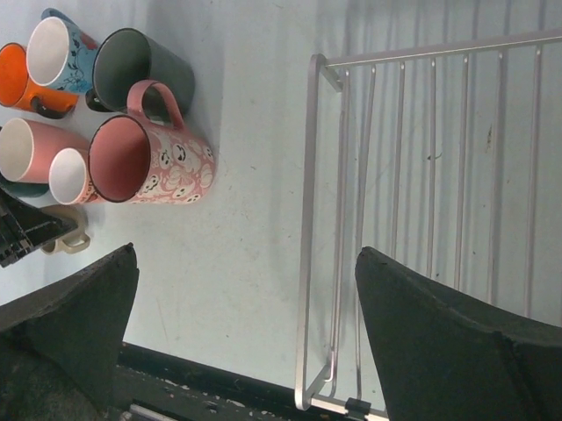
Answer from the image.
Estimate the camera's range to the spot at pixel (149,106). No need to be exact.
I'd estimate 16 inches.
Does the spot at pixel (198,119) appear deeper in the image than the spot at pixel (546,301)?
Yes.
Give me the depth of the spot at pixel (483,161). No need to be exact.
Roughly 14 inches.
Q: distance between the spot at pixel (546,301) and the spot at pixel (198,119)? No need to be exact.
Just about 16 inches.
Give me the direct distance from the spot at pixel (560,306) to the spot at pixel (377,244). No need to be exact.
About 6 inches, straight-line.
